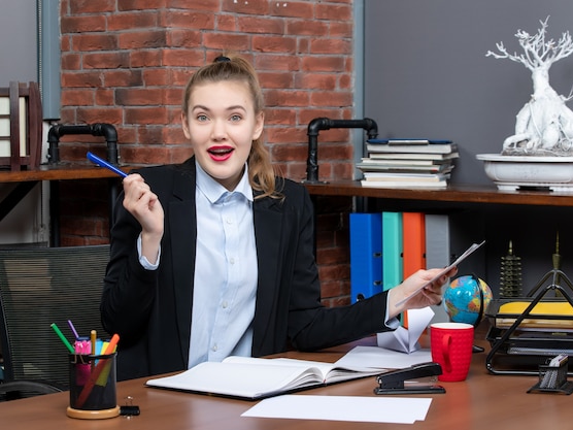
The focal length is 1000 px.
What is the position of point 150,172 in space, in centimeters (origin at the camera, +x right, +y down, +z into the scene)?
(-31, -10, 232)

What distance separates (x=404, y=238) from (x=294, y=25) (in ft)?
3.03

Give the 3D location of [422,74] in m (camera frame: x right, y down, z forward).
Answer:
(0.51, -0.52, 3.76)

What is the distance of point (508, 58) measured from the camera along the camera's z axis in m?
3.49

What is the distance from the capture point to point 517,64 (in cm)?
345

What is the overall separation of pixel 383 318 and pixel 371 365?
7.3 inches

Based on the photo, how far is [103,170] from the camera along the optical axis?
3.37m

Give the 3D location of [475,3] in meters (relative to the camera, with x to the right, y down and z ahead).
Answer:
(0.67, -0.75, 3.57)

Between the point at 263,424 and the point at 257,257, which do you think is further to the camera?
the point at 257,257

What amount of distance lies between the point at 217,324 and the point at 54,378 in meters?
0.53

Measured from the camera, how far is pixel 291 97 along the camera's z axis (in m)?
3.77

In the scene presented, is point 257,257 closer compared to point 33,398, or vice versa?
point 33,398

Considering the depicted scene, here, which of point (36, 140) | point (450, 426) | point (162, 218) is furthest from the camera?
point (36, 140)

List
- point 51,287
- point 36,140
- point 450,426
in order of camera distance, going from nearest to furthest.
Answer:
point 450,426 < point 51,287 < point 36,140

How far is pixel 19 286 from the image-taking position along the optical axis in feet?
8.25

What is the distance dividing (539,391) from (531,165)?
4.54ft

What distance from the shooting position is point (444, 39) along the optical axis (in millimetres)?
3674

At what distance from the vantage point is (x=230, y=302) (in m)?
2.28

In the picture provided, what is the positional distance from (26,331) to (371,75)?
1.94 meters

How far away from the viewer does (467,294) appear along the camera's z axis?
7.22 feet

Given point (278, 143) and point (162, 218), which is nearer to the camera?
point (162, 218)

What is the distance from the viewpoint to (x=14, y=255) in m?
2.53

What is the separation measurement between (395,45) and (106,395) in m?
2.52
